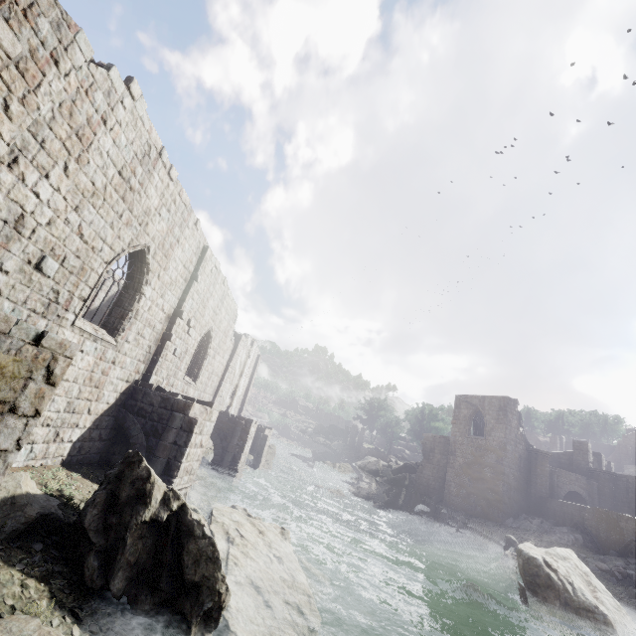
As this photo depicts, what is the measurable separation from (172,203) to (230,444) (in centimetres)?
1505

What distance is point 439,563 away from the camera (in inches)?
792

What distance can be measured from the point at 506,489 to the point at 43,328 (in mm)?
35081

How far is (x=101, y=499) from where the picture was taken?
657cm

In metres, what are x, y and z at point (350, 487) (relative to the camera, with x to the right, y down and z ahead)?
(3.57, 18.72, 35.12)

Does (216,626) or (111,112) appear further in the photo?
(111,112)

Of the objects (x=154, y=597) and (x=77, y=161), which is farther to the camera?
(x=77, y=161)

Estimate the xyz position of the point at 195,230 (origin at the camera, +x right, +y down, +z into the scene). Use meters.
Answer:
(-5.21, -3.73, 13.50)

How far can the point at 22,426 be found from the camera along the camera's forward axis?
15.7ft

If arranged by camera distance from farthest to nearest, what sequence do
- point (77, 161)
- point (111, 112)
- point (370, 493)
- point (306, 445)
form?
1. point (306, 445)
2. point (370, 493)
3. point (111, 112)
4. point (77, 161)

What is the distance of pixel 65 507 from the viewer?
7703 millimetres

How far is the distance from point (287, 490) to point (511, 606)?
15.7 metres

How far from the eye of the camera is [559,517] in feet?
87.0

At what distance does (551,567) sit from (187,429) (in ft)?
54.5

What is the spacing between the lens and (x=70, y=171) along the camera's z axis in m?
7.25

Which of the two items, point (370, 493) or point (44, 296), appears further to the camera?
point (370, 493)

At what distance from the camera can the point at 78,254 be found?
812 cm

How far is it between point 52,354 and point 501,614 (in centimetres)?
1876

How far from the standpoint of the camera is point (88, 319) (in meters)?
22.0

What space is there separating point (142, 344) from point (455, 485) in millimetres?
32755

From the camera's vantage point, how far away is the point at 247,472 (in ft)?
76.1

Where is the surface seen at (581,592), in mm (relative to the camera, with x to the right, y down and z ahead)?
(11084, 11543, 13359)

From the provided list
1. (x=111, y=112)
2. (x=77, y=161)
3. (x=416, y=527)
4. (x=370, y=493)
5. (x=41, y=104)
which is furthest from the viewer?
(x=370, y=493)
